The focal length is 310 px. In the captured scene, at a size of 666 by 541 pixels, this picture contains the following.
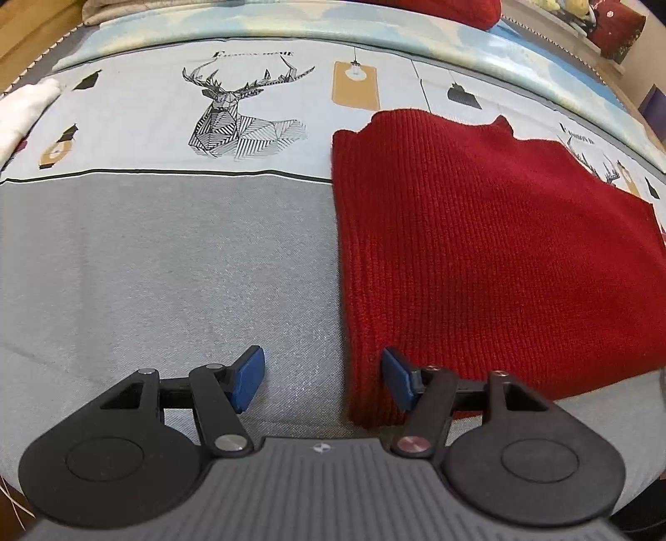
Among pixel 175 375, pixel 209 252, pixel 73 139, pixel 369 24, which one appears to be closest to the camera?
pixel 175 375

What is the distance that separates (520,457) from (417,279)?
0.16 metres

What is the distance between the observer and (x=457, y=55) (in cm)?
41.6

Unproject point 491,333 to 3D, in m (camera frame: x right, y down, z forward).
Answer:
(0.110, 0.036, 0.180)

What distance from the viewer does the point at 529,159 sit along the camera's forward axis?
0.28m

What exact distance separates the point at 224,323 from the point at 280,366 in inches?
1.88

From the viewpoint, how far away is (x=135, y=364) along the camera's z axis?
0.601 feet

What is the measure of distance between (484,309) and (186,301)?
0.21 metres

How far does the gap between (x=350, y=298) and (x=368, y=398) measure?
0.224 feet

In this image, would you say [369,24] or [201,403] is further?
[369,24]

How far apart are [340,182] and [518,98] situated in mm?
442

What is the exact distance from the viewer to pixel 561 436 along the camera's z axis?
5.1cm

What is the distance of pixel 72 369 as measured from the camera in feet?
0.57

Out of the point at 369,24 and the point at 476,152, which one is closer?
the point at 476,152

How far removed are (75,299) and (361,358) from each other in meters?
0.23

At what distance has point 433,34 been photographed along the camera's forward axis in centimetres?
45.6

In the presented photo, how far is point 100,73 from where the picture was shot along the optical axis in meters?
0.33

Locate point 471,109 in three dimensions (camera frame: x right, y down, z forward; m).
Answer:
(0.209, -0.239, 0.354)

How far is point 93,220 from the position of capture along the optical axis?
0.23 metres

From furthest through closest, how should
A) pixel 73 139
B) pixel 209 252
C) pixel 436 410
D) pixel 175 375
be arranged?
pixel 73 139
pixel 209 252
pixel 175 375
pixel 436 410

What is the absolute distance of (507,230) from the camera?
210mm

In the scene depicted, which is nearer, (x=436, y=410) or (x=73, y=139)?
(x=436, y=410)

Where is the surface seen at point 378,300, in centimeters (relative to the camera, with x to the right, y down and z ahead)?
(3.5, 1.4, 19.9)
